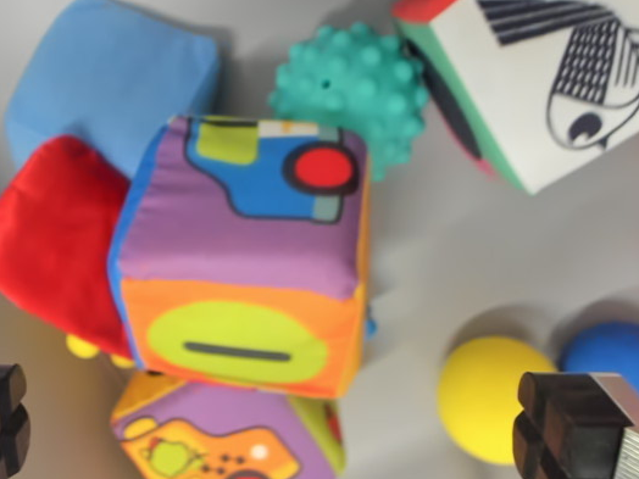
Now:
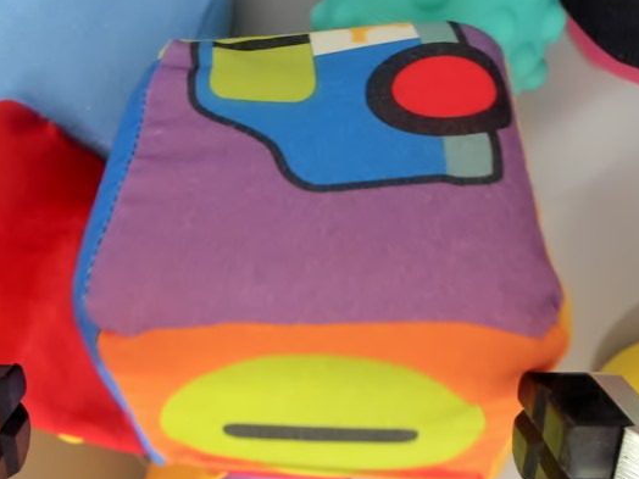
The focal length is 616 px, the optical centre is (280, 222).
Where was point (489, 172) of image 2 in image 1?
[333, 218]
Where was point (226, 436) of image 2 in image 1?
[183, 350]
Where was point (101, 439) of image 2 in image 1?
[106, 348]
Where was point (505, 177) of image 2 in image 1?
[341, 222]
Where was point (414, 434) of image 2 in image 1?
[290, 356]
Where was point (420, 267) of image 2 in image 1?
[289, 261]
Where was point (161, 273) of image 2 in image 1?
[159, 251]
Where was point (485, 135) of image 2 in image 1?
[337, 198]
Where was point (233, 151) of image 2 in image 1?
[204, 189]
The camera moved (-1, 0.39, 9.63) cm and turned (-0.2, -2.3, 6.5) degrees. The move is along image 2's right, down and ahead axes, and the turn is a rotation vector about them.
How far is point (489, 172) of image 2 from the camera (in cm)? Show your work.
Match in image 1: (333, 218)
Lens distortion: small
Corrected for the turn = (333, 218) rotated by (0.2, 2.3, -6.5) degrees = (357, 208)
Disparity in x = 357 − 489 = -132 px
Pixels from centre = 357 − 280 = 77 px
Depth = (focal length × move right − pixels from centre × move ahead) / disparity = (616 × (-1) − 77 × 9.63) / (-132) = (-616 − 741.51) / (-132) = -1357.51 / (-132) = 10.3 cm
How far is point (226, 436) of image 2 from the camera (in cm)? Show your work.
Match in image 1: (183, 350)
Lens distortion: small
Corrected for the turn = (183, 350) rotated by (0.2, 2.3, -6.5) degrees = (223, 356)
Disparity in y = 356 − 436 = -80 px
Pixels from centre = 356 − 222 = 134 px
Depth = (focal length × move down − pixels from centre × move ahead) / disparity = (616 × 0.39 − 134 × 9.63) / (-80) = (240.24 − 1290.42) / (-80) = -1050.18 / (-80) = 13.1 cm
